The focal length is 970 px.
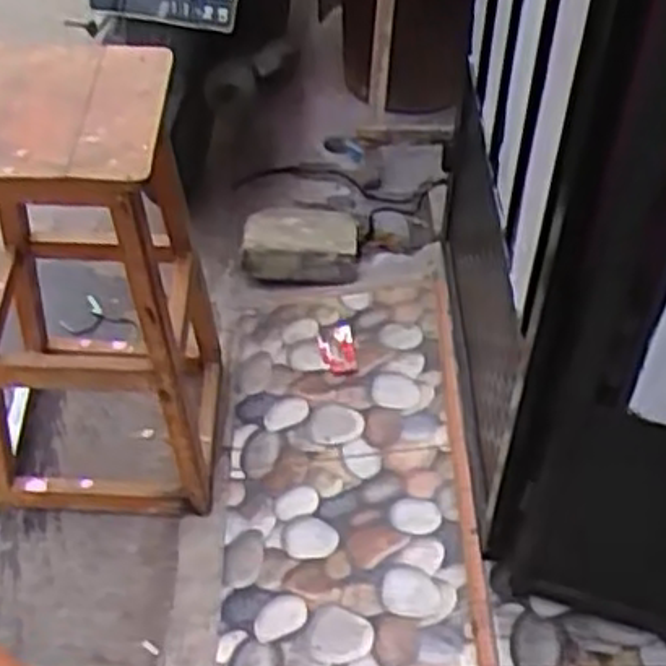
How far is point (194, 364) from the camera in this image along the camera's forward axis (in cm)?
185.2

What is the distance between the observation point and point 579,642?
1.406 metres

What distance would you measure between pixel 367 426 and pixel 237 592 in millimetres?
368

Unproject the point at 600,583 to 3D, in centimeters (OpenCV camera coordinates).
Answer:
(37.2, 34.9, 137.0)

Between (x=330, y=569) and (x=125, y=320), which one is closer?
(x=330, y=569)

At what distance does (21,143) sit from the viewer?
3.999 ft

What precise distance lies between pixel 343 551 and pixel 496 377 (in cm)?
37.2

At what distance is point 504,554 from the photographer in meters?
1.440

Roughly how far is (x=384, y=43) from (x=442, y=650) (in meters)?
1.414

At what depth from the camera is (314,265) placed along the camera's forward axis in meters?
2.014

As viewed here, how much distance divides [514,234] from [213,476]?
0.764 metres

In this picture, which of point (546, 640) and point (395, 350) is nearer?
point (546, 640)

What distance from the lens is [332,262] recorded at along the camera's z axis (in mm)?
2013

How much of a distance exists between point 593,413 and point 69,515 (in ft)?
3.096

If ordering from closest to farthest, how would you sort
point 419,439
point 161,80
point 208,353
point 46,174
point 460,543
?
point 46,174 → point 161,80 → point 460,543 → point 419,439 → point 208,353

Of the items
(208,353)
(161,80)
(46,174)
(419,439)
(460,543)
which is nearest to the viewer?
(46,174)

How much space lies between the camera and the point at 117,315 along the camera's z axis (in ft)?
6.708

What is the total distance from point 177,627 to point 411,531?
1.331ft

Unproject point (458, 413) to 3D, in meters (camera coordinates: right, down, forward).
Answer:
(0.213, 0.136, 1.659)

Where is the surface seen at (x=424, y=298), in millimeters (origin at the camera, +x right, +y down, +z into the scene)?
(181, -69, 1922)

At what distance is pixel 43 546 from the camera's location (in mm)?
1660

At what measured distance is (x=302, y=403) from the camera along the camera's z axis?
1797 mm

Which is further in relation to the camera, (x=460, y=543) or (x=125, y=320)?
(x=125, y=320)
